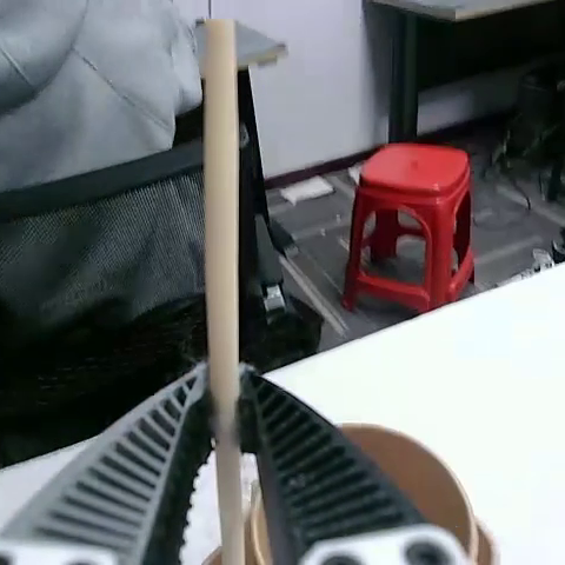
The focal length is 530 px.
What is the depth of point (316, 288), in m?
1.679
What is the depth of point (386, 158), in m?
1.500
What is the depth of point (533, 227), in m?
1.855
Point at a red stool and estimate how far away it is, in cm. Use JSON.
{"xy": [421, 181], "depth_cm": 136.4}
